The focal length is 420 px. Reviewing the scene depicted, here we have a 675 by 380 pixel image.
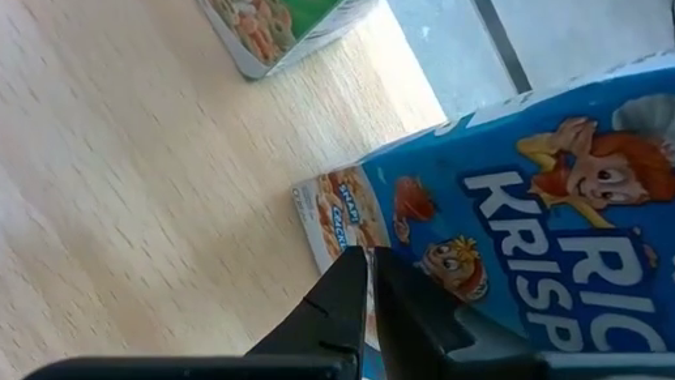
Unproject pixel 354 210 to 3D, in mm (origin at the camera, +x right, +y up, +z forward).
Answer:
(4, -6, 113)

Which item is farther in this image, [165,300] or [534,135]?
[165,300]

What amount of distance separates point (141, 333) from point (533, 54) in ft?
5.28

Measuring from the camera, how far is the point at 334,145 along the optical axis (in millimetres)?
152

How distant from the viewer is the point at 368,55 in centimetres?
16.0

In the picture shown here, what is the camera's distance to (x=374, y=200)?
105 millimetres

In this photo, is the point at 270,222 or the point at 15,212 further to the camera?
the point at 270,222

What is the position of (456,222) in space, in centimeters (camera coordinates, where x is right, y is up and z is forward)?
(2.4, -0.7, 8.6)

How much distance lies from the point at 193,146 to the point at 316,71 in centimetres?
5.0

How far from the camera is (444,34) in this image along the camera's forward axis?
4.247 feet

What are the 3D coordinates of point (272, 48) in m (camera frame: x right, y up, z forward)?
(-0.018, 0.038, 0.116)

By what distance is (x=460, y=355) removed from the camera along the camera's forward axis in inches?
2.26

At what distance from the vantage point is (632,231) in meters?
0.06

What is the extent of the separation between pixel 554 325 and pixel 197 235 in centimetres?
9.9

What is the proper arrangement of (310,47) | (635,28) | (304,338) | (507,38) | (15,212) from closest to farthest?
1. (304,338)
2. (15,212)
3. (310,47)
4. (507,38)
5. (635,28)

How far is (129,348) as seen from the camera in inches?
4.72

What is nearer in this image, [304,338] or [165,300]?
[304,338]

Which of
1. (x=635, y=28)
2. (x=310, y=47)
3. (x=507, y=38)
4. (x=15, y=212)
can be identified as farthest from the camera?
(x=635, y=28)

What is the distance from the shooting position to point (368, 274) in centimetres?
9.4

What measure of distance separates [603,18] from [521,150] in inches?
78.76

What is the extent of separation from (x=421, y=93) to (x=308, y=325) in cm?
12.5

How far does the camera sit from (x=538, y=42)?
4.862ft

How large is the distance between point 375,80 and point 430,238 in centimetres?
8.6
